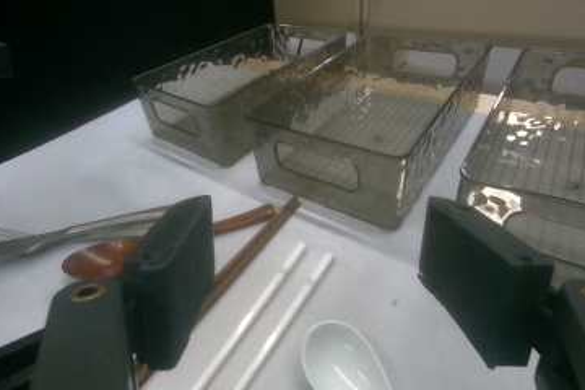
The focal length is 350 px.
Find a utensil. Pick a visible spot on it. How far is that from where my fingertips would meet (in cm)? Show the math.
Where the fingertips would meet: at (313, 216), depth ≈ 11.2 cm
Utensil: at (342, 364), depth ≈ 21.7 cm
Ahead = object depth − fingertip depth = 21.7 − 11.2 = 10.5 cm
Right of the fingertips ≈ 2.6 cm
Down from the fingertips ≈ 9.8 cm
Total distance = √(ahead² + right² + down²) = √(10.5² + 2.6² + 9.8²) = 14.6 cm
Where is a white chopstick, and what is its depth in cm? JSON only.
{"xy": [322, 267], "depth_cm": 27.4}
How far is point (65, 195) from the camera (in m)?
0.391
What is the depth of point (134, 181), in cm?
40.0
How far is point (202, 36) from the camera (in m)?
0.921
